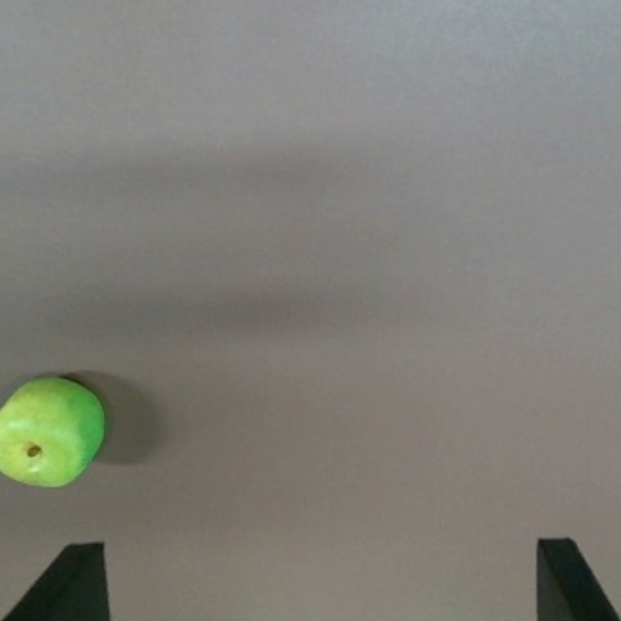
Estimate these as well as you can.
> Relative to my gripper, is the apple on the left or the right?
left
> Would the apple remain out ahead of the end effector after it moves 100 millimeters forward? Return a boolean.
true
